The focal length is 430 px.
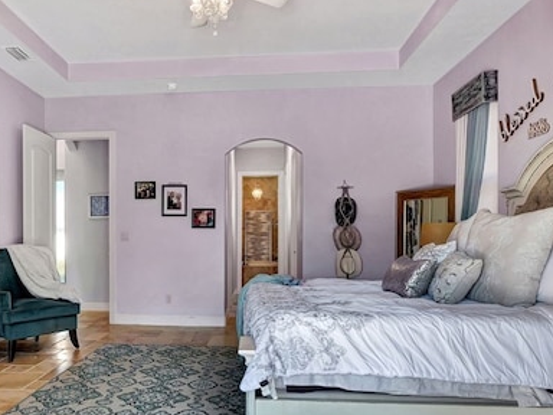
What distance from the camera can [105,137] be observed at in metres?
5.39

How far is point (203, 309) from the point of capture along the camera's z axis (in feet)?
17.5

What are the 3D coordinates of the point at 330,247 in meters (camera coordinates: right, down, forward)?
(0.64, 0.51, 5.46)

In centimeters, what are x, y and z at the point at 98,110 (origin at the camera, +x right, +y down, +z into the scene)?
(-232, -126, 541)

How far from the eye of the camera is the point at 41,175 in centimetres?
496

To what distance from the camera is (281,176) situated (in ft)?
28.4

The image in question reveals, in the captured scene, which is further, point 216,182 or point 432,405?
point 216,182

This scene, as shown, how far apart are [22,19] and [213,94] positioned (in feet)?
7.50

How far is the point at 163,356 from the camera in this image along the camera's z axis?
378cm

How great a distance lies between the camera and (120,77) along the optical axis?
4.93m

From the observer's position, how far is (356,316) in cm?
205

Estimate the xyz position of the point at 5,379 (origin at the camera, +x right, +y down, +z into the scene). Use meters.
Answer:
(-2.10, 1.33, 2.97)

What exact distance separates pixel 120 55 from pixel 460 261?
4038 mm

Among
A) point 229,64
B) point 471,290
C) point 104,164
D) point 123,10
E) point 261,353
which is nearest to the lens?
point 261,353

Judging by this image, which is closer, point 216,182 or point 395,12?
point 395,12

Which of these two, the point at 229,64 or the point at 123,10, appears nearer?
the point at 123,10

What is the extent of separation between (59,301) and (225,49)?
3.14 metres

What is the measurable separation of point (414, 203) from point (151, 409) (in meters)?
3.79

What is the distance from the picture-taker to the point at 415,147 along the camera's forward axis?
218 inches

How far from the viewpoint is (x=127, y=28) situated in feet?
13.6

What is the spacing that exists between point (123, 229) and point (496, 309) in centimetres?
432

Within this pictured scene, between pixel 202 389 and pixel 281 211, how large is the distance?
5.86m

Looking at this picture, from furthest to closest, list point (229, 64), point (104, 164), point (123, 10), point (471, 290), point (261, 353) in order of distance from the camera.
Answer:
point (104, 164) → point (229, 64) → point (123, 10) → point (471, 290) → point (261, 353)
